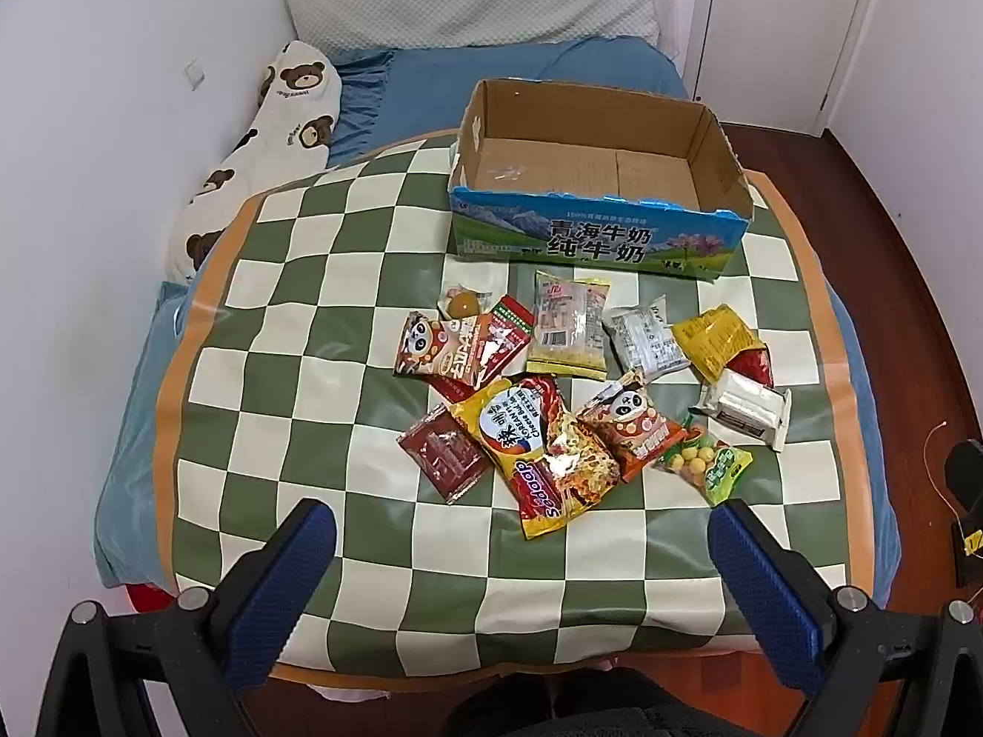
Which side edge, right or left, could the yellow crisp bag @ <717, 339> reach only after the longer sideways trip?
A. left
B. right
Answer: A
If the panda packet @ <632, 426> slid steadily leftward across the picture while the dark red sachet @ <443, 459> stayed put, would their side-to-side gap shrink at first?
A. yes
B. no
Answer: A
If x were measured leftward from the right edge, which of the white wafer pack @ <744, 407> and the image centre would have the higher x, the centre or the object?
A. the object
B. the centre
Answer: B
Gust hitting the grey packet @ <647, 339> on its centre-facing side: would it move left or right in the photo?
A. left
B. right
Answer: B
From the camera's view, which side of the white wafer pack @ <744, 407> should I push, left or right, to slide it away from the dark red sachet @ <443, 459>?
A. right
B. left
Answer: B
